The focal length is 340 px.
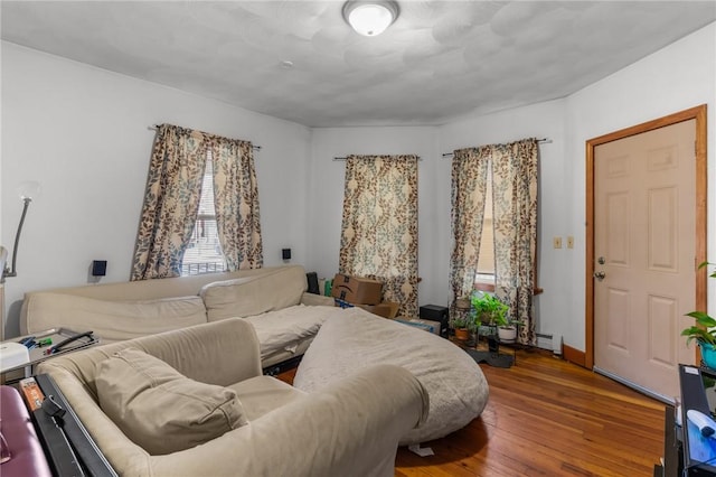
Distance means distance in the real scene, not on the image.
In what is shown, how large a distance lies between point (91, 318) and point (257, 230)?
1.74m

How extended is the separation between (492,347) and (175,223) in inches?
134

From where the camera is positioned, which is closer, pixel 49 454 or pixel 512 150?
pixel 49 454

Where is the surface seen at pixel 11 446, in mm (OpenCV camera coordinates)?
(-817, 490, 792)

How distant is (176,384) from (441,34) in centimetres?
249

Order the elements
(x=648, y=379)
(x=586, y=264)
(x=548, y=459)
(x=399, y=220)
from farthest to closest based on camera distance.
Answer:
(x=399, y=220)
(x=586, y=264)
(x=648, y=379)
(x=548, y=459)

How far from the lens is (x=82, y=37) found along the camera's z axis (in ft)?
7.61

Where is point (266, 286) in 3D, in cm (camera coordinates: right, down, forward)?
(-94, 49, 347)

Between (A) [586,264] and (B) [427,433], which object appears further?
(A) [586,264]

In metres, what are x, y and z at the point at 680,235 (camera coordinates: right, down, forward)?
(2.35, -0.02, 2.44)

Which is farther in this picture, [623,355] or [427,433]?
[623,355]

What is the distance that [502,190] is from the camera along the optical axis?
12.5ft

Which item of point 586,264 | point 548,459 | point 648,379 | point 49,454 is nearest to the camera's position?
point 49,454

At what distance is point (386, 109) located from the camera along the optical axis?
376 cm

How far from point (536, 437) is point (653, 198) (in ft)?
6.68

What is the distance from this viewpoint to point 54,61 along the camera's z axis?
8.36 feet

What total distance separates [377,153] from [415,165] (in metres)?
0.52

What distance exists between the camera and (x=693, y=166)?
2.36 metres

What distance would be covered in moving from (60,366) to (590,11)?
10.8 ft

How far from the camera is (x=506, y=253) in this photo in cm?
379

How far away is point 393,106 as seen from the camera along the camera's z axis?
3.69m

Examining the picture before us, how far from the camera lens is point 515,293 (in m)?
3.68

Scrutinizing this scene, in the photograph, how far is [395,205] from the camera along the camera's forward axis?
4297mm
